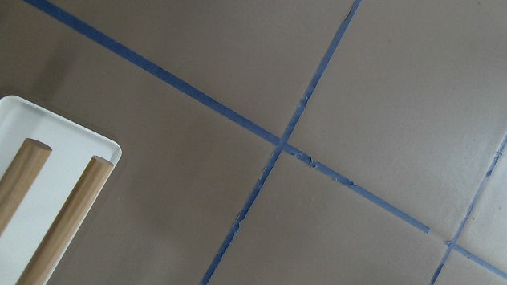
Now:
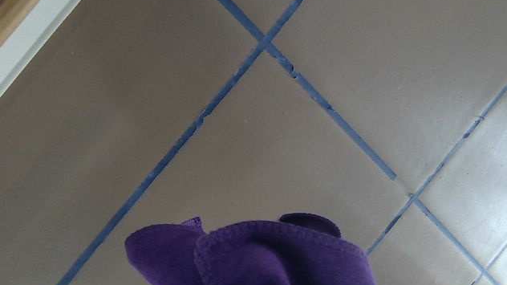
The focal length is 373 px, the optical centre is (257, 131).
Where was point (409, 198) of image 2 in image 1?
[447, 246]
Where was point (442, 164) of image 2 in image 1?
[472, 205]
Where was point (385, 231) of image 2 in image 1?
[431, 283]
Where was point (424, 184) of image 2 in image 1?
[459, 228]
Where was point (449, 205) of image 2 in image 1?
[489, 242]
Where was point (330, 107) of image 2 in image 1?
[352, 183]
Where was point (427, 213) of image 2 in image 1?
[469, 255]
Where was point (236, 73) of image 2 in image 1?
[261, 177]
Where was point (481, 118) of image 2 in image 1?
[499, 153]
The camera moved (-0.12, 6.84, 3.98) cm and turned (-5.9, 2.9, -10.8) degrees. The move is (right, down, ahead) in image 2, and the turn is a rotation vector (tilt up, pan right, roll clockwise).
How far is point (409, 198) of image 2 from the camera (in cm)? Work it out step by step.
Same point in image 1: (447, 246)
Lens distortion: small
Without the rotation = (447, 246) rotated by (5.9, -2.9, 10.8) degrees = (399, 233)
Shift in y = 233 - 198 = 35 px
Pixels from centre = 233 - 131 = 102 px
Depth = (focal length * move down - pixels from centre * move ahead) / shift = (373 * 6.84 - 102 * 3.98) / 35 = (2551.32 - 405.96) / 35 = 2145.36 / 35 = 61.3 cm
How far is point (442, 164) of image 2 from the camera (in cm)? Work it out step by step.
Same point in image 1: (472, 205)
Lens distortion: small
Without the rotation = (472, 205) rotated by (5.9, -2.9, 10.8) degrees = (431, 200)
Shift in y = 200 - 164 = 36 px
Pixels from centre = 200 - 131 = 69 px
Depth = (focal length * move down - pixels from centre * move ahead) / shift = (373 * 6.84 - 69 * 3.98) / 36 = (2551.32 - 274.62) / 36 = 2276.7 / 36 = 63.2 cm
